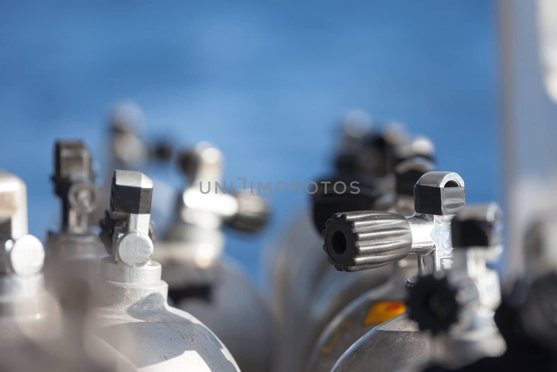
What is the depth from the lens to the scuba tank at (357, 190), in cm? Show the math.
Opposite edges: (364, 119), (323, 371)
Real size across the line of sight: about 25.1 cm
Size in pixels = sqrt((364 - 323)^2 + (371 - 119)^2) = 255 px
Focal length: about 2500 px
Depth = focal length * real size / size in pixels = 2500 * 25.1 / 255 = 246.1 cm
